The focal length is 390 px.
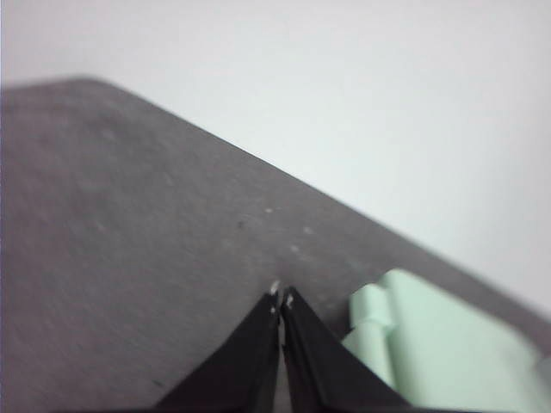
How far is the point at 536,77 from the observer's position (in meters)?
0.65

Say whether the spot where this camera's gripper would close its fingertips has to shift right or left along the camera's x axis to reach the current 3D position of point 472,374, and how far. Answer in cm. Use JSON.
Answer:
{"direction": "right", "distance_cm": 13.2}

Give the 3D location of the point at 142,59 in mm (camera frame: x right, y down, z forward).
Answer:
(-242, -256, 683)

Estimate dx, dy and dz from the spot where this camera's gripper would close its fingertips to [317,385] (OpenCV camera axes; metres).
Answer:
(0.005, 0.003, -0.052)

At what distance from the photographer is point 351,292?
0.47 m

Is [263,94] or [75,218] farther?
[263,94]

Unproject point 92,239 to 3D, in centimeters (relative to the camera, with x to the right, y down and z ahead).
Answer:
(-16.1, 2.8, 33.4)

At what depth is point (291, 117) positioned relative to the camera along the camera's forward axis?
0.70 metres

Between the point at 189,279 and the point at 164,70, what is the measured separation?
46.9cm

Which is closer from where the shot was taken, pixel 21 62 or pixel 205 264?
pixel 205 264

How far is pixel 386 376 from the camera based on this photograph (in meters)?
0.25

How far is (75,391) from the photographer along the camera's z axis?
0.739ft

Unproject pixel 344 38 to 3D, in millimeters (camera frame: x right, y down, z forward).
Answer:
(105, -282, 656)

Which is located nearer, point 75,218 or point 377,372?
point 377,372

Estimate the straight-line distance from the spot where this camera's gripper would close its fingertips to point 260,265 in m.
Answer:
0.31

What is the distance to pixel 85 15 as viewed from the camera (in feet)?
2.17

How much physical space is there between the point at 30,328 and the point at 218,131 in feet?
1.73

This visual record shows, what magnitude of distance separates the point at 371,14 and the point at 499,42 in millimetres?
214

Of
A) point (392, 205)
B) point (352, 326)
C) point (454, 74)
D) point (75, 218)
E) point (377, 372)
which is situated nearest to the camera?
point (377, 372)

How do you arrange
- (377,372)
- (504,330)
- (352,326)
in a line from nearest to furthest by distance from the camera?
1. (377,372)
2. (352,326)
3. (504,330)

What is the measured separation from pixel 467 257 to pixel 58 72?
83.9cm

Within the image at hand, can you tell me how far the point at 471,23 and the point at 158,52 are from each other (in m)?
0.52

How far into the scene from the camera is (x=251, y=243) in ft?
1.50

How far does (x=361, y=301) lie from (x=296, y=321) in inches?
9.35

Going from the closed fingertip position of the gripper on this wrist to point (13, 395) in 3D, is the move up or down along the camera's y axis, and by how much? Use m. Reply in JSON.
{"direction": "down", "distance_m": 0.071}

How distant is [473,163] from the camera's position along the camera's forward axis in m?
0.71

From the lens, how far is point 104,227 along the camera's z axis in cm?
35.4
